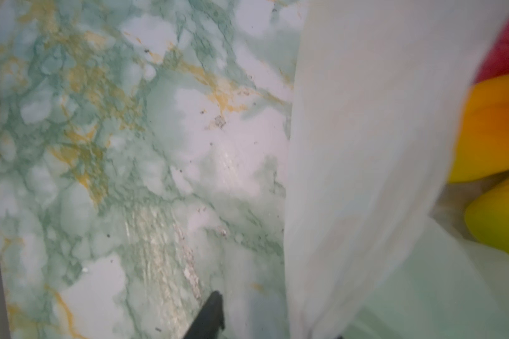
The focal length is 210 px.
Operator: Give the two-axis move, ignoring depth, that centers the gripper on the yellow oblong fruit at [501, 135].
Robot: Lining up the fingers on the yellow oblong fruit at [501, 135] means moving them 138 mm to the right and 56 mm up.
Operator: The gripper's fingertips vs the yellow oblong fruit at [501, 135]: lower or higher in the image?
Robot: The gripper's fingertips are lower in the image.
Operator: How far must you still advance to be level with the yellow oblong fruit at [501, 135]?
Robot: The forward distance from the fingertips along the gripper's axis to the yellow oblong fruit at [501, 135] is 53 mm.
